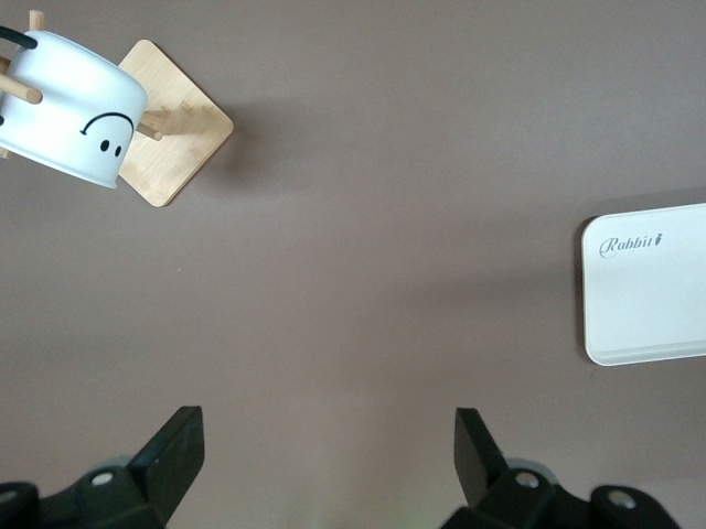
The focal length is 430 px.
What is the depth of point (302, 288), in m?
0.61
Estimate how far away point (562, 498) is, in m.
0.10
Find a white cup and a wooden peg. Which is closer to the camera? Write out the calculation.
White cup: at (77, 132), depth: about 30.6 cm
Wooden peg: at (38, 21), depth: about 34.0 cm
Compare the depths: 30.6 < 34.0
Closer to the camera: white cup
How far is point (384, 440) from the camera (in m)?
0.65
